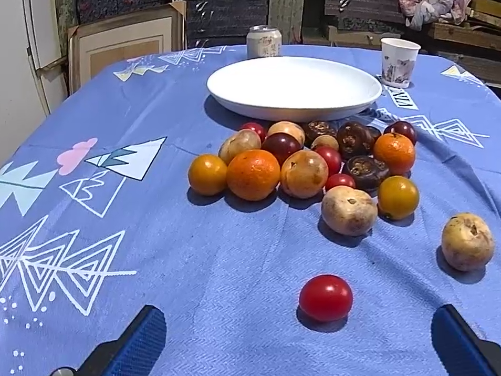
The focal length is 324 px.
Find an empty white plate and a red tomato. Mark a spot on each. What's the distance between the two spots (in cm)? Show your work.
Empty white plate: at (294, 88), depth ≈ 48.8 cm
Red tomato: at (325, 297), depth ≈ 19.1 cm
Difference in the image plane ≈ 25.6 cm
Depth difference = 48.8 − 19.1 = 29.7 cm
Total distance = √(difference in the image plane² + depth difference²) = √(25.6² + 29.7²) = 39.2 cm
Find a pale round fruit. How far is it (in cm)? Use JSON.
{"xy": [467, 241], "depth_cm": 21.9}
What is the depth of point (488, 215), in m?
0.286
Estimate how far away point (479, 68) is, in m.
1.320
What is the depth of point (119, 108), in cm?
45.7
